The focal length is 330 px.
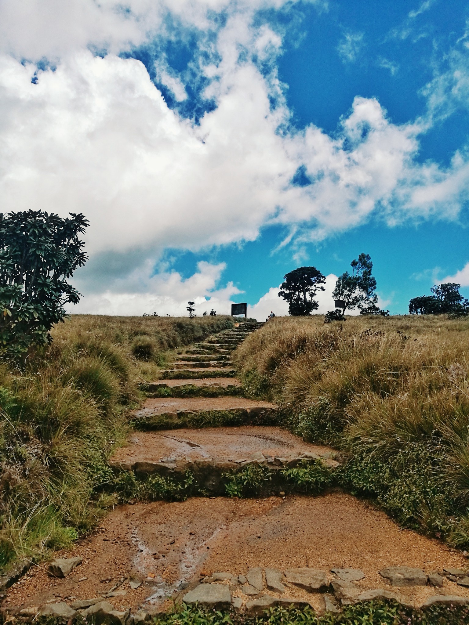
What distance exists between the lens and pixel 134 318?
2155 centimetres

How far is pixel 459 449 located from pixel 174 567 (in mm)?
3178

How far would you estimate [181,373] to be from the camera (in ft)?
32.9

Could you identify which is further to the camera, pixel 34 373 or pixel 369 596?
pixel 34 373

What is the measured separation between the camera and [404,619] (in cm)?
225

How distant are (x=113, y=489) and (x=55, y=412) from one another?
1.21 metres

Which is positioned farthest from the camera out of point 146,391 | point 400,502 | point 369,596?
point 146,391

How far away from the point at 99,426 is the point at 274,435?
9.94ft

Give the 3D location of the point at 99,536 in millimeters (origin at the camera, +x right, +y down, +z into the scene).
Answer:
(-1396, 2310, 3383)

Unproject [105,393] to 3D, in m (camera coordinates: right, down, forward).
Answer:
(-2.24, 1.41, 5.70)

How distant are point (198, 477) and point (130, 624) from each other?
81.2 inches

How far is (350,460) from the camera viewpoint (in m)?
4.36

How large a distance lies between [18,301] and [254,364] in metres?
5.86

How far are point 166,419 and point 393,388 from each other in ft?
13.7

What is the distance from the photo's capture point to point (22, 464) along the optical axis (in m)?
3.43

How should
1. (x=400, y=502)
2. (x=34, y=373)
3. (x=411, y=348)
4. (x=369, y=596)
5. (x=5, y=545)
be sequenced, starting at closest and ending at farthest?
(x=369, y=596)
(x=5, y=545)
(x=400, y=502)
(x=34, y=373)
(x=411, y=348)

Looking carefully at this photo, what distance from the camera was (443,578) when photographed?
258 centimetres

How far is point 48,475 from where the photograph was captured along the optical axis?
3594mm

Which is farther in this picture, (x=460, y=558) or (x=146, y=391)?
(x=146, y=391)

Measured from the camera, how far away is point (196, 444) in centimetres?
552

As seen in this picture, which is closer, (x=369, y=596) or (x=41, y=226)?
(x=369, y=596)

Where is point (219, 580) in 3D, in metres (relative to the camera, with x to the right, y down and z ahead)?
(-0.12, 2.19, 2.67)

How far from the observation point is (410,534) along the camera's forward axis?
3.27 m
